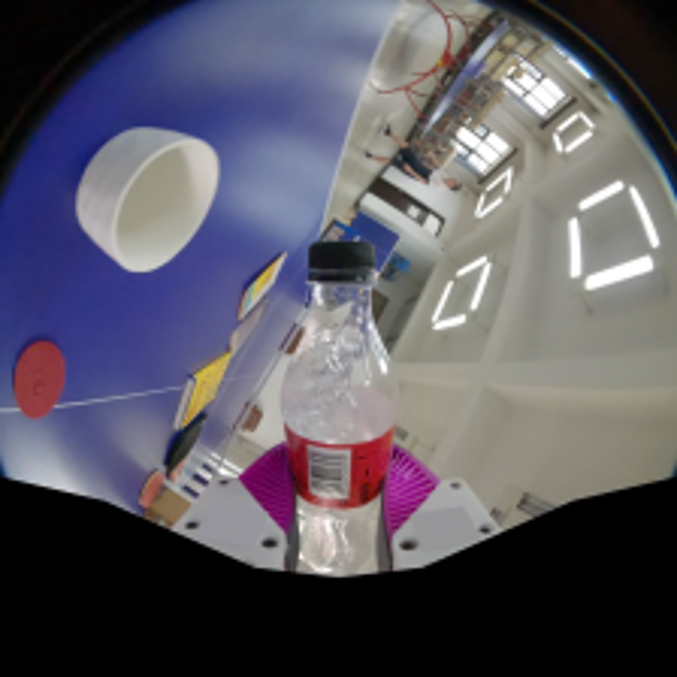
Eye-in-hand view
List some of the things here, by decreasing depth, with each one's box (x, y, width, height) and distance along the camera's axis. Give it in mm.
black round object: [166, 414, 40, 61]; 737 mm
red disc: [139, 468, 27, 43]; 554 mm

